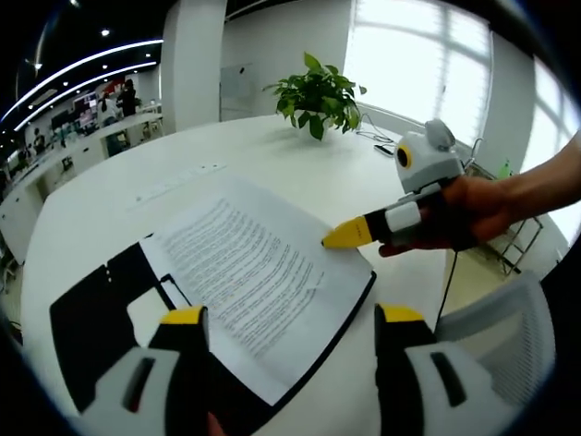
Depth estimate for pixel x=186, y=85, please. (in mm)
1875

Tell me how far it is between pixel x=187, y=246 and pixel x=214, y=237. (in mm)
46

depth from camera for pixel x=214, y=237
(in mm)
282

